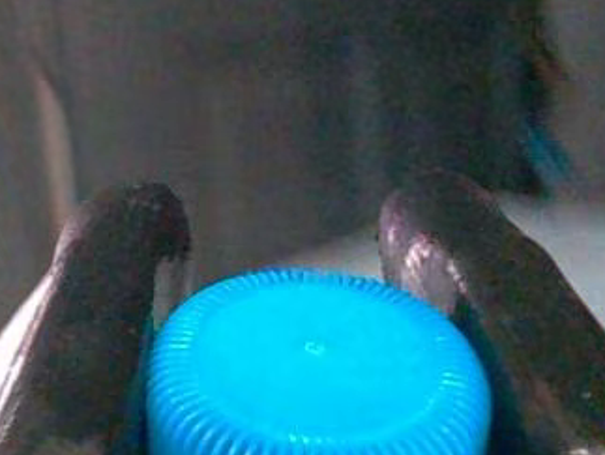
viewer distance to the surface at <195, 328> - 7.0 cm
the surface at <384, 293> distance from viewpoint - 7.7 cm
camera-to-surface at <180, 337> distance - 7.0 cm
depth reading for the surface at <210, 444> - 6.1 cm
true distance the surface at <34, 311> to the surface at <384, 293> - 3.3 cm
